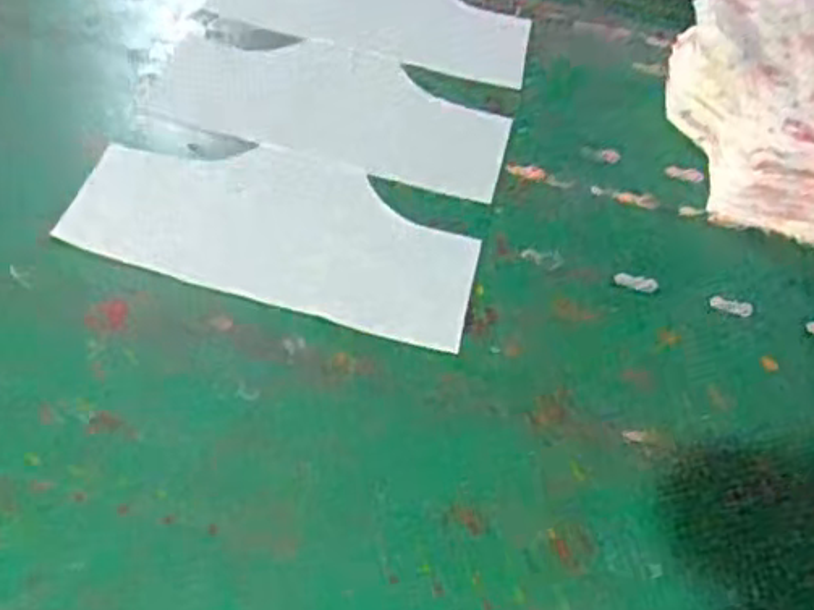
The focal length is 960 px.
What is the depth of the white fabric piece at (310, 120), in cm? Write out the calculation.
Endpoints: (166, 61), (505, 153)
Physical span ≈ 32.3 cm
Apparent span = √((505 - 166)² + (153 - 61)²) = 351 px
Distance from the camera = focal length × physical span / apparent span = 960 × 32.3 / 351 = 88.3 cm
